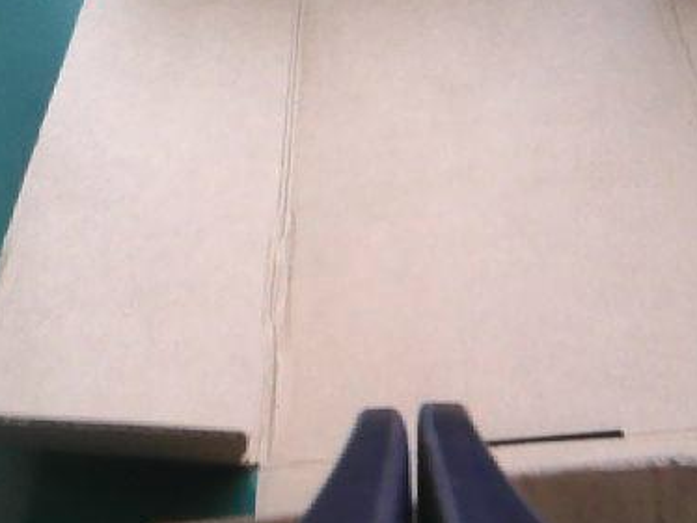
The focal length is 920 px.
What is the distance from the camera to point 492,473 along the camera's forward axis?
9.6 centimetres

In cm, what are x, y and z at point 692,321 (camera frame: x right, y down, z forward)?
(12.0, 2.1, 31.8)

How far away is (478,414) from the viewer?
307mm

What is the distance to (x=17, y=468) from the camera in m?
0.320

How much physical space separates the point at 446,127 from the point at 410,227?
59 millimetres

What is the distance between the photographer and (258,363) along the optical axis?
1.077 feet

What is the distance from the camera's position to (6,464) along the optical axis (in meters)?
0.321

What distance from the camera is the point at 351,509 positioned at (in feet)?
0.297

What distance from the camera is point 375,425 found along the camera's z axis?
0.111 meters

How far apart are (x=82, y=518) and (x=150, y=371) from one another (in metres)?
0.050

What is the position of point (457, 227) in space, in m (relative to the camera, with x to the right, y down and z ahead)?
(0.043, -0.013, 0.360)

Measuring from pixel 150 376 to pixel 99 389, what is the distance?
0.66 inches

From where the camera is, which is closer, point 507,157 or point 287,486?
point 287,486

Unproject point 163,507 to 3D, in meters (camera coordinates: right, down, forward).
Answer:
(-0.059, 0.079, 0.303)

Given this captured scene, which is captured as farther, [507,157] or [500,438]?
[507,157]

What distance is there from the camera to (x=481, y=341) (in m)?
0.325

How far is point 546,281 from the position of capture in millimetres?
338

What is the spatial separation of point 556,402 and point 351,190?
127 mm

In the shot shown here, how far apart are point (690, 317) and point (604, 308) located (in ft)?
0.096

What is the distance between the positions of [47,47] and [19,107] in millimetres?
51
